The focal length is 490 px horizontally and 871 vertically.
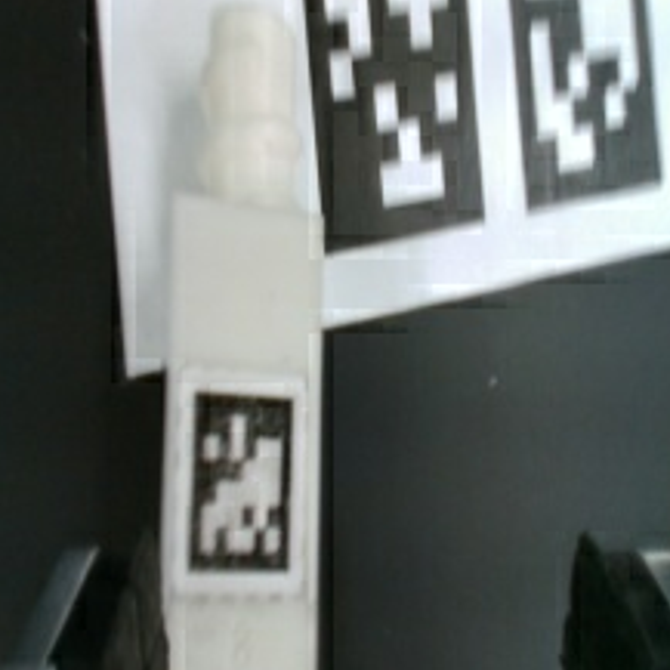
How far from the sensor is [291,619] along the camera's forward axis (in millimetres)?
97

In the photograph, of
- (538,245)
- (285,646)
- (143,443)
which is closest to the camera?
(285,646)

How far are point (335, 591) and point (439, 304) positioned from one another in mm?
53

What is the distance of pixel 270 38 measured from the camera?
104mm

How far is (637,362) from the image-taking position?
0.15 m

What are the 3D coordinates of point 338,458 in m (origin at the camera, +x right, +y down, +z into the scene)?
(0.001, 0.019, 0.130)

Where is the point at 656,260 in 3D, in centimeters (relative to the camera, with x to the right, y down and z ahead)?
(9.9, -1.3, 15.0)

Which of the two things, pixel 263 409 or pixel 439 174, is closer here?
pixel 263 409

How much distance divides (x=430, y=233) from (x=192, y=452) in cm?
7.4

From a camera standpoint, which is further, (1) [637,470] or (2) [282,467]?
(1) [637,470]

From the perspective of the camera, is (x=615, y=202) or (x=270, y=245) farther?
(x=615, y=202)

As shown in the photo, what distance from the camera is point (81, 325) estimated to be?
0.12 m

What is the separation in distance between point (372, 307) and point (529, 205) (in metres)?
0.05

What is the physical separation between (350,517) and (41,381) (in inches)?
3.07

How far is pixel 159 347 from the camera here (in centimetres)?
12.2

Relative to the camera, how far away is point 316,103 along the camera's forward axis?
0.13 metres

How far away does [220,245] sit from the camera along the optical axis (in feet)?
0.32

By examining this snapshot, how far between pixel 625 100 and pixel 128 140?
5.66 inches

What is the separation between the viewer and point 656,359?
0.488ft

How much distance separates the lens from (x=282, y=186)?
0.11 m

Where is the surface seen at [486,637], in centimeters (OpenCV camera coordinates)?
(4.2, 4.7, 13.6)

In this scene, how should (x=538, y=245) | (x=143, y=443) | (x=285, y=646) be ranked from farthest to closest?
(x=538, y=245) → (x=143, y=443) → (x=285, y=646)

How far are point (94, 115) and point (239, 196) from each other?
0.155 feet
